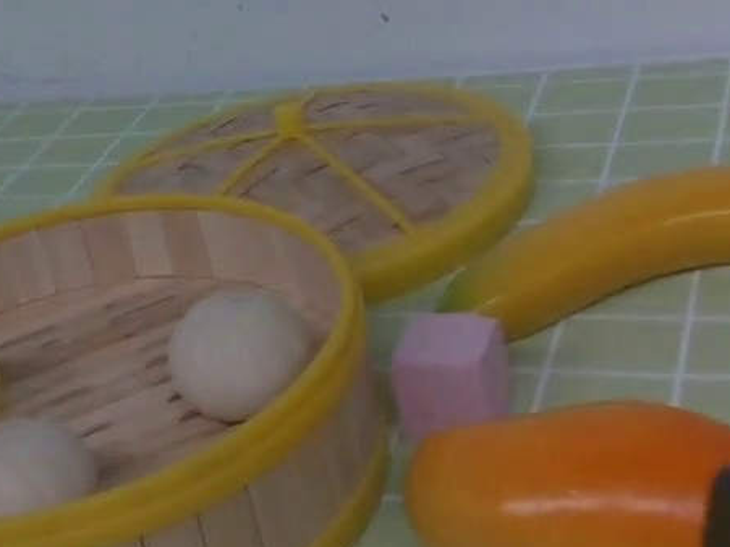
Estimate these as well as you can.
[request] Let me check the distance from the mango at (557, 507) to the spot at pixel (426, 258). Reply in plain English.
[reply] Between the mango at (557, 507) and the spot at pixel (426, 258), the distance is 21.4 centimeters.
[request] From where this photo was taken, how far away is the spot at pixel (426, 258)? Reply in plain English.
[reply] Measured from the camera, the spot at pixel (426, 258) is 63.4 centimeters away.
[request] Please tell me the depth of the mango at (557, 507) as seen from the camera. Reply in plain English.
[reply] The mango at (557, 507) lies at roughly 43.6 centimeters from the camera.
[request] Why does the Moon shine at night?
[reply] The Moon shines because it reflects light from the Sun.
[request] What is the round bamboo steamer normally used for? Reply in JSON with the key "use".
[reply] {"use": "steaming food"}
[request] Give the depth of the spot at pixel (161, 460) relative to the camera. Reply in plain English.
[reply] The spot at pixel (161, 460) is at a depth of 49.9 centimeters.
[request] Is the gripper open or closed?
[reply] Can't tell from this view
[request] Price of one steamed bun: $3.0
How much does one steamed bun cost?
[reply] One steamed bun costs $3.0.
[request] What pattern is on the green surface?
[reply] The green surface has a grid of white lines.
